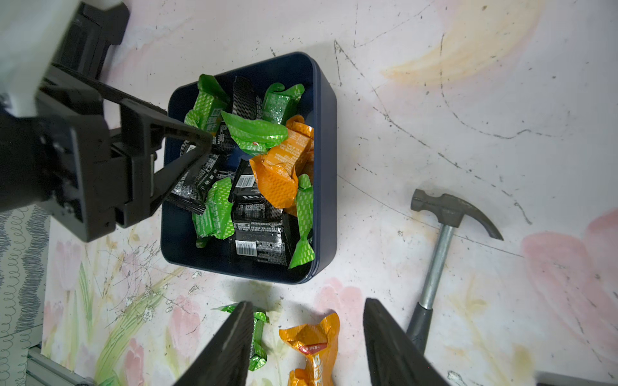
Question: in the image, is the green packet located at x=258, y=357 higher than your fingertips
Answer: no

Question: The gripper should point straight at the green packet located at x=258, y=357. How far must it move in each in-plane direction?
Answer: left by 0.053m / down by 0.169m

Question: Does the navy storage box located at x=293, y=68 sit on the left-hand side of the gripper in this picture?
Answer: yes

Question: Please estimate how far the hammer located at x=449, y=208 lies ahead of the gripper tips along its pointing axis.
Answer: 0.087m

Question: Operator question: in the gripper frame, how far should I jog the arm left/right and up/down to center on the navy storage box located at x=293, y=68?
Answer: left by 0.015m / up by 0.092m

